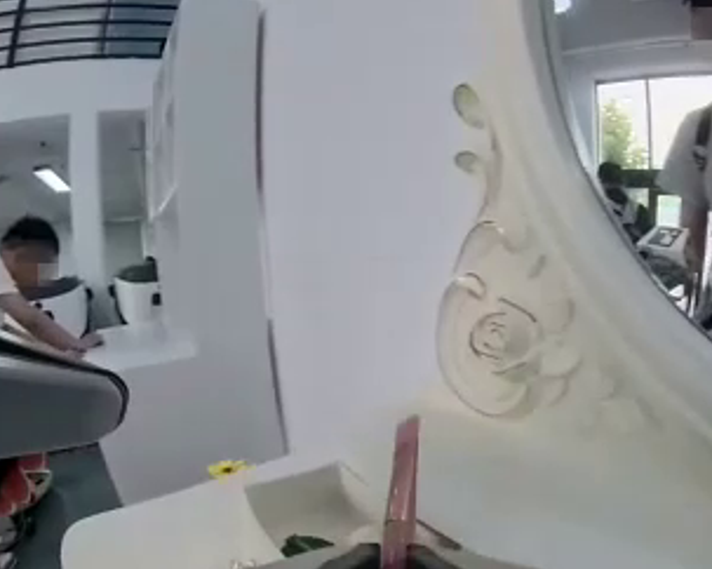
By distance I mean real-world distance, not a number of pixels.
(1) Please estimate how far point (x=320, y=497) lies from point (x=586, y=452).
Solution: 0.244m.
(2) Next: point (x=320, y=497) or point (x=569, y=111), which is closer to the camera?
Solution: Point (x=569, y=111).
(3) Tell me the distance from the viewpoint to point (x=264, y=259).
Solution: 1.133m.
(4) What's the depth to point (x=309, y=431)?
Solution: 0.962m.
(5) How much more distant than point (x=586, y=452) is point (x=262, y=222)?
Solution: 0.908m.
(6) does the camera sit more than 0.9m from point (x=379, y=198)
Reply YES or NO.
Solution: NO.
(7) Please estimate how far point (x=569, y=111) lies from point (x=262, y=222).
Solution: 0.992m.
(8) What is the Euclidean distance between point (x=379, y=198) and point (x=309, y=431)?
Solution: 0.697m.
